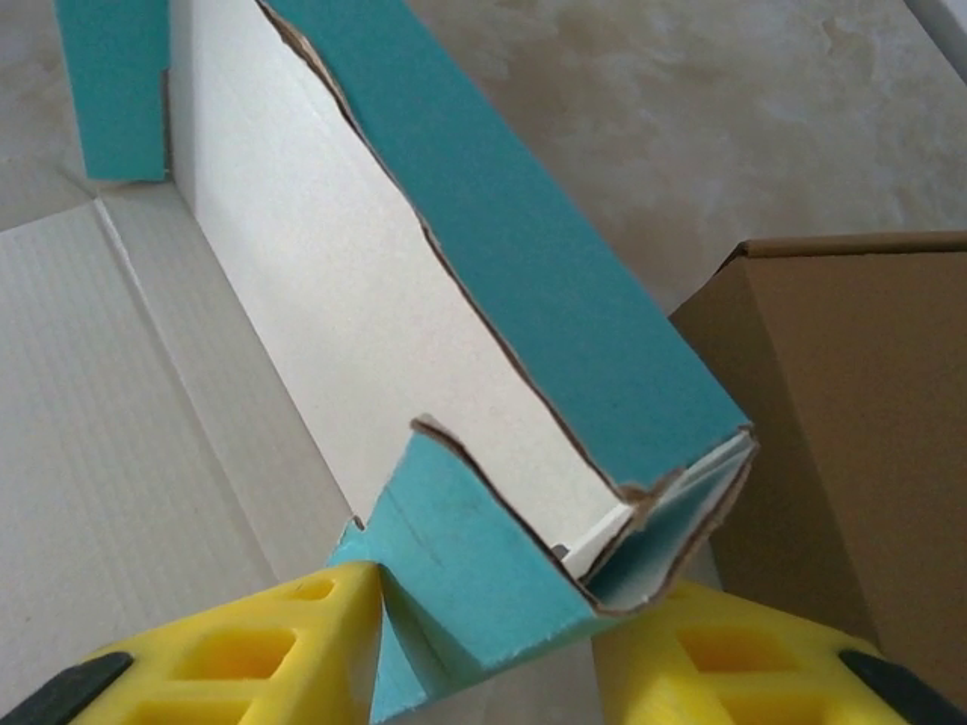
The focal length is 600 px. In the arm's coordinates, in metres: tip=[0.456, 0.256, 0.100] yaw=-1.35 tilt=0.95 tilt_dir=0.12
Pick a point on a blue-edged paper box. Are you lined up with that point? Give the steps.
Blue-edged paper box: pixel (532, 449)
Going straight down, the gripper lands at: (487, 593)
Offset right in the picture: about 0.000 m
Offset up in the picture: about 0.010 m
Picture right, in the arm's axes = (cos(yaw), sin(yaw)) = (cos(-1.35), sin(-1.35)) = (0.219, -0.976)
Picture up, in the arm's axes = (-sin(yaw), cos(yaw)) = (0.976, 0.219)
Move = offset right * picture right + offset up * picture up = 0.000 * (0.219, -0.976) + 0.010 * (0.976, 0.219) = (0.010, 0.002) m
New position = tip + move = (0.456, 0.256) + (0.010, 0.002) = (0.466, 0.258) m
Length of the move = sqrt(0.010^2 + 0.002^2) = 0.010 m
Lined up (within 0.02 m)? 0.010 < 0.02, so yes
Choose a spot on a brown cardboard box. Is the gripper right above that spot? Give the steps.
Brown cardboard box: pixel (834, 336)
Going straight down, the gripper lands at: (487, 593)
Offset right in the picture: about 0.105 m
Offset up in the picture: about 0.074 m
Picture right, in the arm's axes = (cos(yaw), sin(yaw)) = (cos(-1.35), sin(-1.35)) = (0.219, -0.976)
Picture up, in the arm's axes = (-sin(yaw), cos(yaw)) = (0.976, 0.219)
Move = offset right * picture right + offset up * picture up = 0.105 * (0.219, -0.976) + 0.074 * (0.976, 0.219) = (0.095, -0.086) m
New position = tip + move = (0.456, 0.256) + (0.095, -0.086) = (0.551, 0.170) m
Length of the move = sqrt(0.095^2 + (-0.086)^2) = 0.128 m
Lined up (within 0.02 m)? 0.128 >= 0.02, so no
